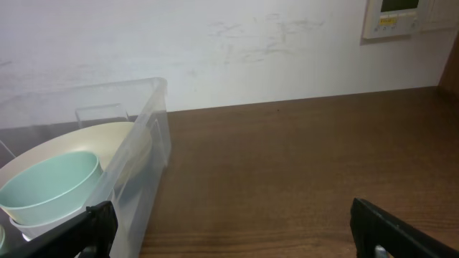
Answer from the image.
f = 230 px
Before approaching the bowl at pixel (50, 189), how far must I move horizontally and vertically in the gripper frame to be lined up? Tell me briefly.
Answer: The gripper should go 6.9 inches left and 3.1 inches down.
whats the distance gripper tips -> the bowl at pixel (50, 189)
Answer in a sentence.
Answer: The bowl at pixel (50, 189) sits 8.7 inches from the gripper's fingertips.
